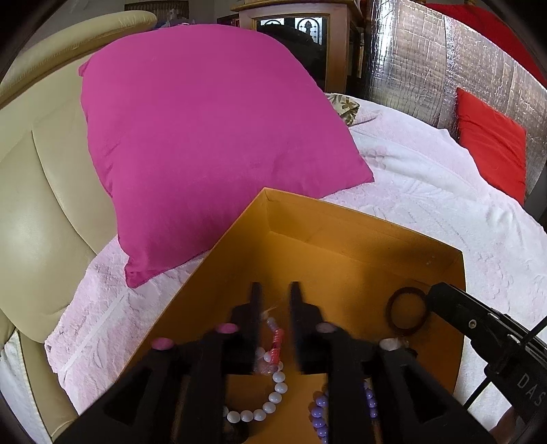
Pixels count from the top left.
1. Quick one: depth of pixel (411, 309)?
Maybe 159 mm.
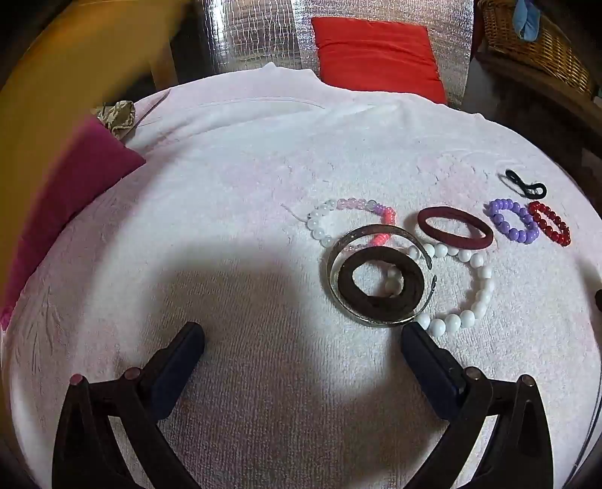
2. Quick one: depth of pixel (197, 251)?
Maybe 139 mm.
